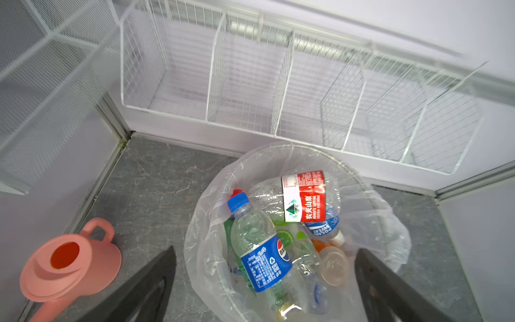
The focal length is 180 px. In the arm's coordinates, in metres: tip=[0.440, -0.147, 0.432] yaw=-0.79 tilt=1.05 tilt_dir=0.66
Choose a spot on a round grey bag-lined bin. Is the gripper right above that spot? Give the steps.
Round grey bag-lined bin: at (372, 229)
Where the gripper would land: (225, 278)
Error right in the image ~ 0.210 m
Error up in the image ~ 0.056 m
Image right, in the arm's axes = (cos(yaw), sin(yaw)) = (cos(-0.79), sin(-0.79)) = (0.704, -0.710)
Image up, in the arm's axes = (-sin(yaw), cos(yaw)) = (0.710, 0.704)
Move = error right * image right + error up * image up = 0.210 * (0.704, -0.710) + 0.056 * (0.710, 0.704) = (0.188, -0.110) m
New position = tip + move = (0.440, -0.147) + (0.188, -0.110) = (0.628, -0.257) m
Length of the move = sqrt(0.188**2 + (-0.110)**2) = 0.218 m
Lined up (within 0.02 m)? 0.218 >= 0.02, so no
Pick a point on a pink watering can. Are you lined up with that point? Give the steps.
Pink watering can: at (72, 267)
Where the gripper would land: (225, 278)
Error right in the image ~ -0.265 m
Error up in the image ~ 0.012 m
Image right, in the arm's axes = (cos(yaw), sin(yaw)) = (cos(-0.79), sin(-0.79)) = (0.704, -0.710)
Image up, in the arm's axes = (-sin(yaw), cos(yaw)) = (0.710, 0.704)
Move = error right * image right + error up * image up = -0.265 * (0.704, -0.710) + 0.012 * (0.710, 0.704) = (-0.178, 0.197) m
New position = tip + move = (0.440, -0.147) + (-0.178, 0.197) = (0.262, 0.050) m
Length of the move = sqrt((-0.178)**2 + 0.197**2) = 0.266 m
Lined up (within 0.02 m)? 0.266 >= 0.02, so no
